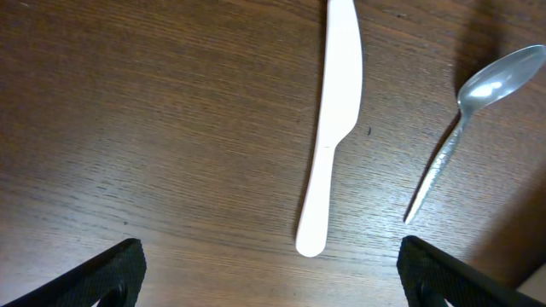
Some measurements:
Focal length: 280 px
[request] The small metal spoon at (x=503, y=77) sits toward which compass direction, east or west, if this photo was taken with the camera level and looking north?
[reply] east
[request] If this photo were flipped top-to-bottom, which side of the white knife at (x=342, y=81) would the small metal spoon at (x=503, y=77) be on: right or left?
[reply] right
